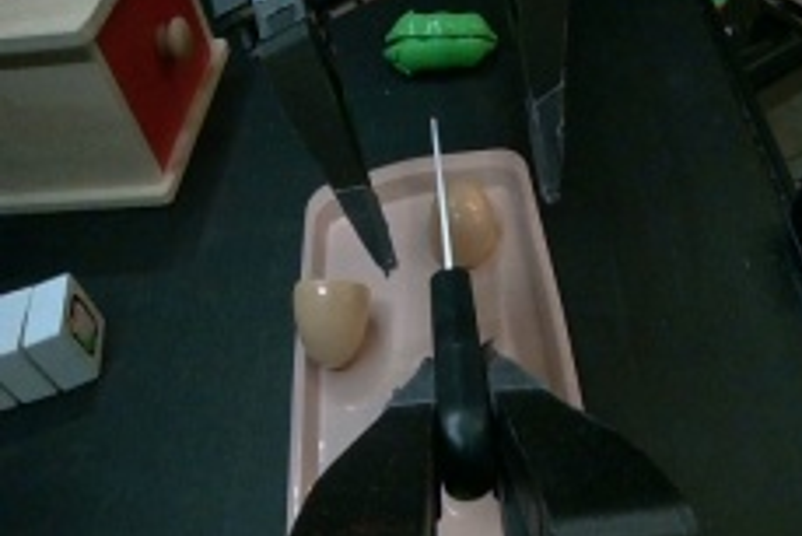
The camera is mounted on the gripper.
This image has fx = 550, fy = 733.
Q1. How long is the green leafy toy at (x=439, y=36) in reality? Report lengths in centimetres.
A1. 8 centimetres

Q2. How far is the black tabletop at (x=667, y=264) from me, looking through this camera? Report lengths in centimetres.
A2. 31 centimetres

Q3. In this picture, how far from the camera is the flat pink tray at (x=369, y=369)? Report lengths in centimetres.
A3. 31 centimetres

